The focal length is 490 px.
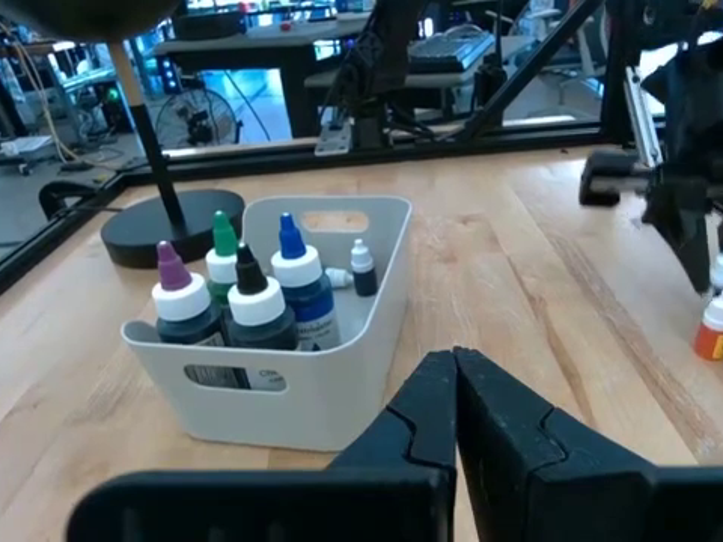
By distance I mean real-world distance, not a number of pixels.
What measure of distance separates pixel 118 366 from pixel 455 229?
1.083 feet

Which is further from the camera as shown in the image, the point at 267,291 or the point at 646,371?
the point at 646,371

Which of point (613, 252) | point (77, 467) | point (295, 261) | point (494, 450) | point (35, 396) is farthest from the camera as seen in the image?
point (613, 252)

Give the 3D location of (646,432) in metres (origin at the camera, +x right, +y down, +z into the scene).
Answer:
(0.163, 0.093, 0.263)

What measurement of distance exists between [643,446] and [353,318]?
0.218 meters

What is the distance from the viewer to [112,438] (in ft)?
1.038

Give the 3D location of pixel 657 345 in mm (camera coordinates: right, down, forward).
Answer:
(207, 52, 322)

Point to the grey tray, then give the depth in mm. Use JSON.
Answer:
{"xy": [371, 322], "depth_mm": 256}

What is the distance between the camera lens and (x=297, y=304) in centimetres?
28.0

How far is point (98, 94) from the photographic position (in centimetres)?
409.5

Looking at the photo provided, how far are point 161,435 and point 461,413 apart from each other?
27.7 cm

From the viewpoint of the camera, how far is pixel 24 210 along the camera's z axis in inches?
118.36

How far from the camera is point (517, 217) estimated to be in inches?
20.37

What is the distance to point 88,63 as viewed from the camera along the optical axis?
3.921 metres

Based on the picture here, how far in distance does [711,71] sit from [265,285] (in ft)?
1.074

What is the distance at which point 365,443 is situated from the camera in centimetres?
6.5

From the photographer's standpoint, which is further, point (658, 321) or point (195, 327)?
point (658, 321)

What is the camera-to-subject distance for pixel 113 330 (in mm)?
421
